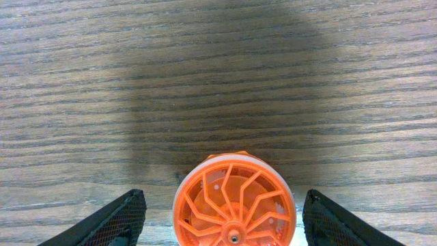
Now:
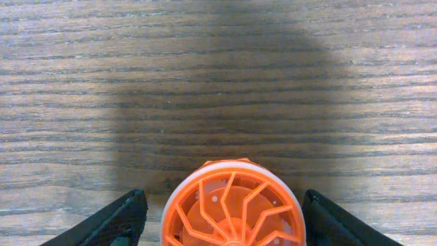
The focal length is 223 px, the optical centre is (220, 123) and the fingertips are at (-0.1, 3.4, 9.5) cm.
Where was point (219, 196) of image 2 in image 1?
[220, 185]
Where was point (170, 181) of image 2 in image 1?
[178, 174]
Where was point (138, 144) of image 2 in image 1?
[149, 143]
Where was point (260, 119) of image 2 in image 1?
[255, 116]
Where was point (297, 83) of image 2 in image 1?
[287, 81]
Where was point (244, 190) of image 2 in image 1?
[241, 179]
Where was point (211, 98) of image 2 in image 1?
[210, 99]
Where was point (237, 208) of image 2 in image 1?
[235, 193]
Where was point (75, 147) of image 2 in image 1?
[95, 148]
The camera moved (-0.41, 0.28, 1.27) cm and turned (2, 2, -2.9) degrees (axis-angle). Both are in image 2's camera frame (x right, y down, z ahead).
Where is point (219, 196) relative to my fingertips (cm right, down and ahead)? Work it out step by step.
In image 1: (220, 185)
Lens distortion: small
Without the rotation = (220, 185) rotated by (-2, -2, 2.9) degrees = (209, 193)
Shift in x = 209 - 219 = -10 px
Pixels from centre = 209 - 220 = -11 px
Depth = (focal length * move right - pixels from centre * move ahead) / shift = (223 * (-0.41) - (-11) * 1.27) / (-10) = (-91.43 - (-13.97)) / (-10) = -77.46 / (-10) = 7.7 cm
Right of the camera = (x - centre x) * depth / focal length = (219 - 220) * 7.7 / 223 = 0.0 cm
Down from the camera = (y - centre y) * depth / focal length = (196 - 123) * 7.7 / 223 = 2.5 cm
Offset = (right, down, depth) - fingertips = (0.0, 2.5, 7.7) - (-0.1, 3.4, 9.5) = (0.1, -0.9, -1.8) cm
If I closed now, would that point be between the fingertips? maybe
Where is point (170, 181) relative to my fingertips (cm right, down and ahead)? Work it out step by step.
In image 1: (178, 174)
Lens distortion: small
Without the rotation = (178, 174) rotated by (-2, -2, 2.9) degrees = (167, 180)
Shift in x = 167 - 170 = -3 px, too small to triangulate
Depth: about 10.2 cm
Right of the camera = (x - centre x) * depth / focal length = (170 - 220) * 10.2 / 223 = -2.3 cm
Down from the camera = (y - centre y) * depth / focal length = (181 - 123) * 10.2 / 223 = 2.7 cm
Offset = (right, down, depth) - fingertips = (-2.3, 2.7, 10.2) - (-0.1, 3.4, 9.5) = (-2.2, -0.7, 0.7) cm
If I closed now, would that point be between the fingertips? maybe
